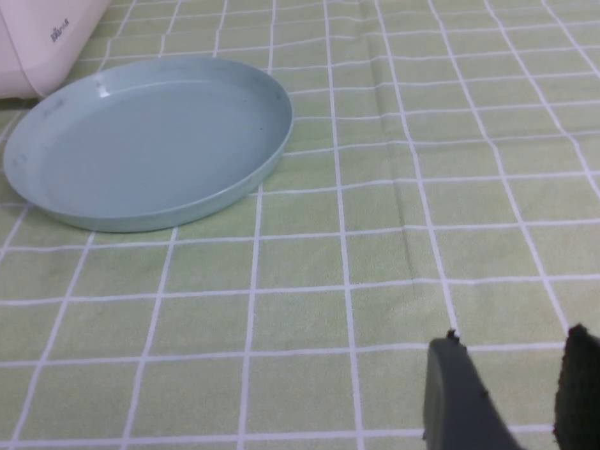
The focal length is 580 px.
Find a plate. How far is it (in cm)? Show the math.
Position in the image: (152, 141)
Edges: (4, 170), (292, 120)
Size in the image = √((292 − 4)² + (170 − 120)²) = 292 px
Physical size ≈ 18.3 cm
Depth = focal length × physical size / size in the image = 580 × 18.3 / 292 = 36.3 cm
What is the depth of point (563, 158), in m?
0.348
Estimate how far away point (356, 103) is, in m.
0.415
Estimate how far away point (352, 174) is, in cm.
35.4
